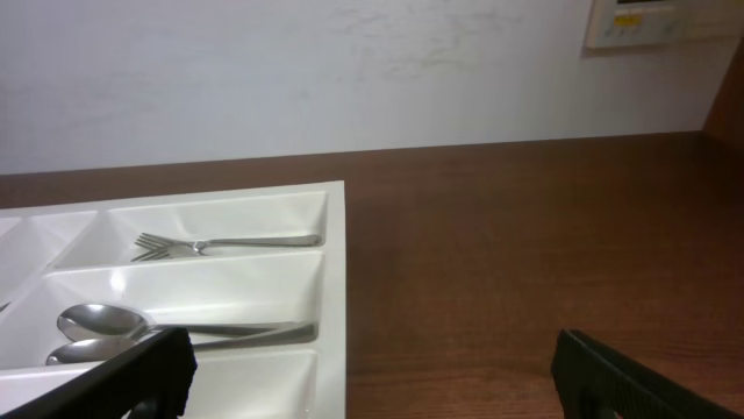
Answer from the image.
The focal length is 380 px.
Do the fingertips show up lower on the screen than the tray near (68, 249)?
Yes.

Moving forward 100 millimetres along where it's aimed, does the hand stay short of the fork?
yes

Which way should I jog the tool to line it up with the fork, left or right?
For the fork, it's left.

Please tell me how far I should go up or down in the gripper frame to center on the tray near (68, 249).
The gripper should go 113 millimetres down.

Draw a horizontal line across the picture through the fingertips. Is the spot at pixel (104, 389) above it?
No.

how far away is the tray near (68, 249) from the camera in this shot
It's roughly 357 millimetres from the lens.

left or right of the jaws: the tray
Left, that's it.

